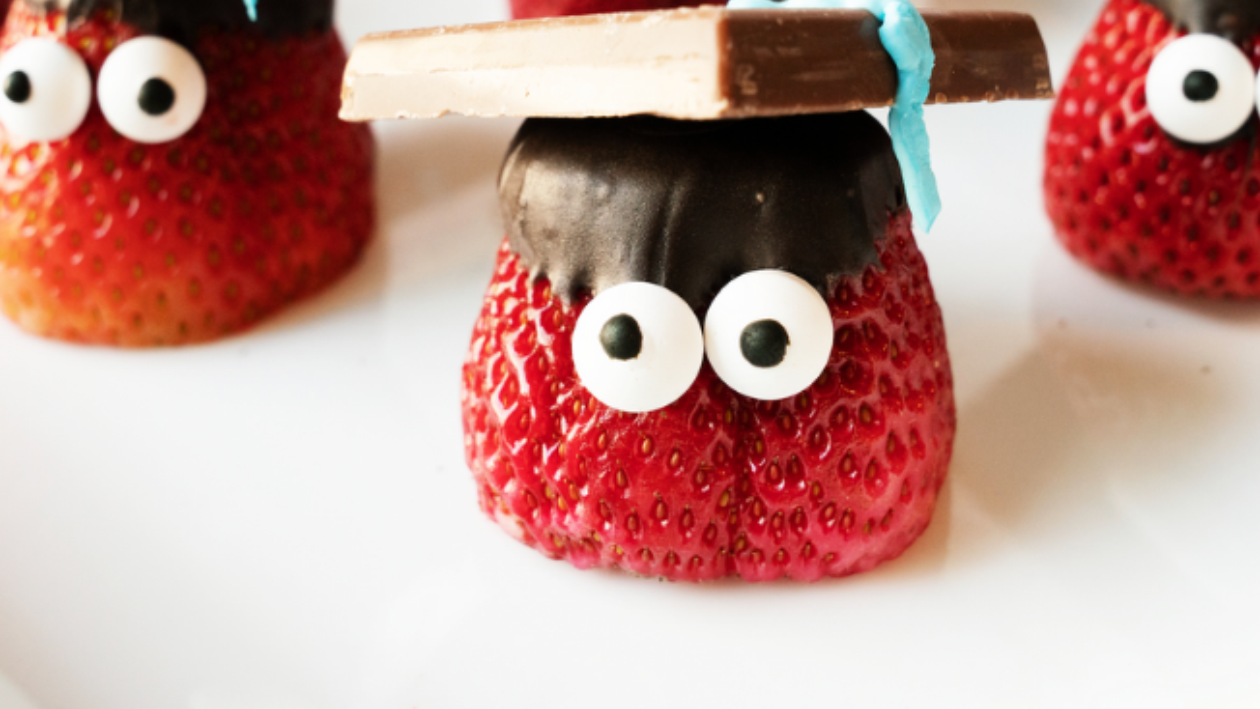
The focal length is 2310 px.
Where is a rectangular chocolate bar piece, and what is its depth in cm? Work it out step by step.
Pixel: (683, 62)
Edges: (343, 82), (1042, 56)
Size in pixels = √((1042 − 343)² + (82 − 56)²) = 699 px
Physical size ≈ 5.0 cm
Depth = focal length × physical size / size in pixels = 2310 × 5.0 / 699 = 16.5 cm
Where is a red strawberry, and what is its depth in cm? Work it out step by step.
Pixel: (719, 439)
Edges: (466, 451), (953, 429)
Size in pixels = √((953 − 466)² + (451 − 429)²) = 487 px
Physical size ≈ 3.8 cm
Depth = focal length × physical size / size in pixels = 2310 × 3.8 / 487 = 18.0 cm
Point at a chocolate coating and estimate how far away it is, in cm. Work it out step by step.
Pixel: (700, 201)
Edges: (507, 205), (901, 194)
Size in pixels = √((901 − 507)² + (205 − 194)²) = 394 px
Physical size ≈ 3.0 cm
Depth = focal length × physical size / size in pixels = 2310 × 3.0 / 394 = 17.6 cm
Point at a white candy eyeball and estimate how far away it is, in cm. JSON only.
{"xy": [636, 346], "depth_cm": 17.1}
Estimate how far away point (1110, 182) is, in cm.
22.0
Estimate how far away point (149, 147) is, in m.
0.21
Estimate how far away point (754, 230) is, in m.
0.17
